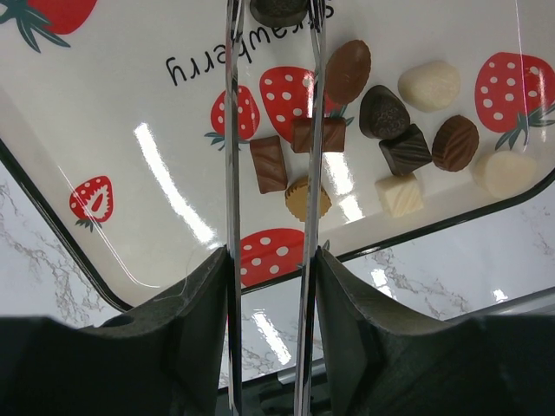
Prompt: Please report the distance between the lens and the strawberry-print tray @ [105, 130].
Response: 226 mm

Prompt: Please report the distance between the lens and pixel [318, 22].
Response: 198 mm

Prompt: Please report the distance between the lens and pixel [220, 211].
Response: 251 mm

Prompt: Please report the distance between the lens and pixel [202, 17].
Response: 200 mm

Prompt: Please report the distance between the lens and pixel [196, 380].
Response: 81 mm

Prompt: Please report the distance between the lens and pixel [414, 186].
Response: 227 mm

